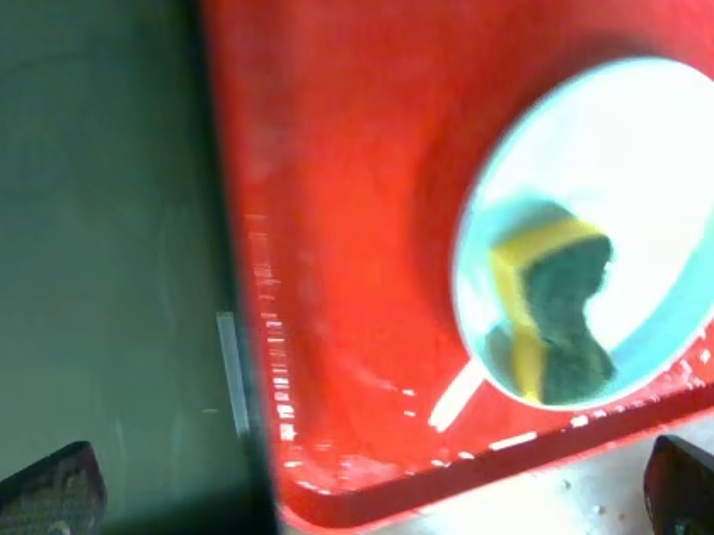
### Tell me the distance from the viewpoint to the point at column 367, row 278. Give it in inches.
10.3

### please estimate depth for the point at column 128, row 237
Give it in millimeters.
222

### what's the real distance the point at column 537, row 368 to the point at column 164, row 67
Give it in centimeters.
22.1

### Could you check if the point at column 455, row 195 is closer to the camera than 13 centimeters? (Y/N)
N.

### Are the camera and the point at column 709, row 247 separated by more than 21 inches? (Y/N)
N.

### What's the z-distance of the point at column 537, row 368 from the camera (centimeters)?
28.3

